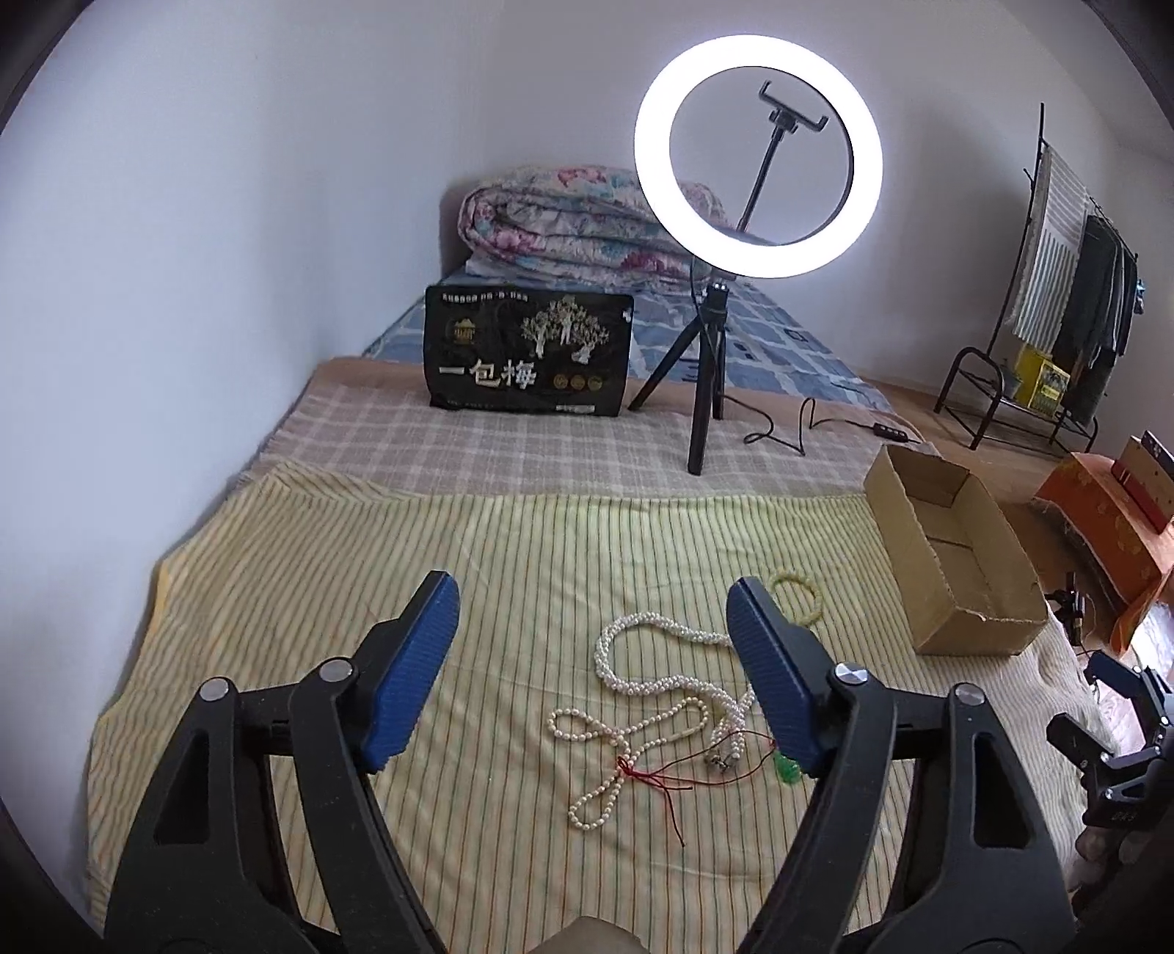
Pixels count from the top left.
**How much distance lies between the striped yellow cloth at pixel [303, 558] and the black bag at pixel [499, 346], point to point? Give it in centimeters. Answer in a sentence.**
The distance separating the striped yellow cloth at pixel [303, 558] and the black bag at pixel [499, 346] is roughly 31 cm.

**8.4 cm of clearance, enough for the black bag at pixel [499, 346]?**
No

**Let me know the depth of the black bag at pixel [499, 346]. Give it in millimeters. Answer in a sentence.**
From where the picture was taken, the black bag at pixel [499, 346] is about 489 mm away.

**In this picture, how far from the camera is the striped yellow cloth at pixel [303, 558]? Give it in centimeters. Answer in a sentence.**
Relative to the camera, the striped yellow cloth at pixel [303, 558] sits at a depth of 30 cm.

